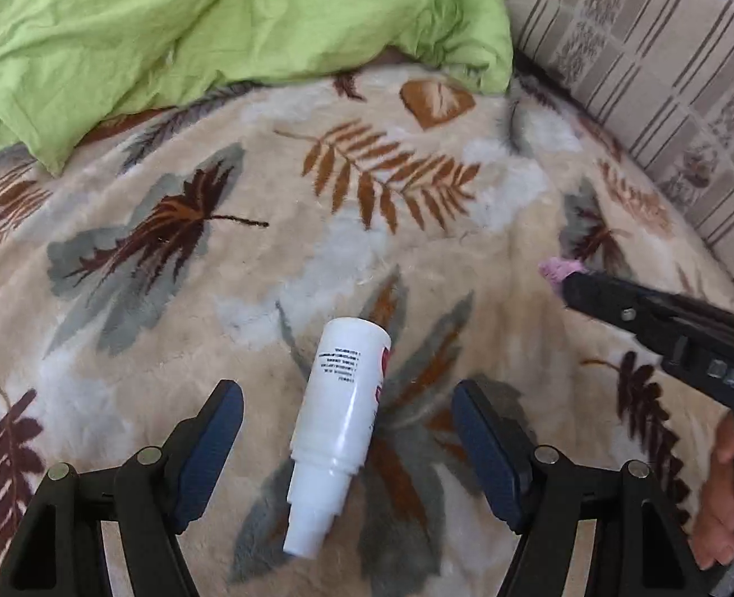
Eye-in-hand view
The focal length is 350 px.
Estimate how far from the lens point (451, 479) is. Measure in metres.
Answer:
Roughly 0.135 meters
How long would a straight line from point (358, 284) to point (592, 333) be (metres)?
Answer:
Roughly 0.161 meters
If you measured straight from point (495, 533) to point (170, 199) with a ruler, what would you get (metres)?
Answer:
Roughly 0.262 meters
